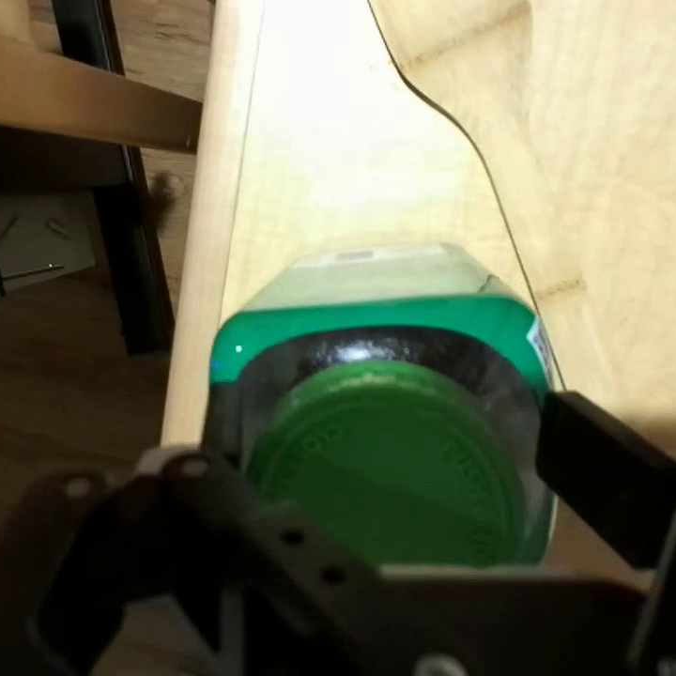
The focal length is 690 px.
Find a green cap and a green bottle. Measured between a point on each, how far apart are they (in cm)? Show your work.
Green cap: at (382, 452), depth ≈ 14.8 cm
Green bottle: at (382, 358), depth ≈ 15.6 cm
Difference in the image plane ≈ 2.0 cm
Depth difference = 15.6 - 14.8 = 0.8 cm
Distance = √(difference in the image plane² + depth difference²) = √(2.0² + 0.8²) = 2.2 cm
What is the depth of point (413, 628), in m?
0.075
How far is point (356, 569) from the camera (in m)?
0.087
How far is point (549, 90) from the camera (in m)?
0.299
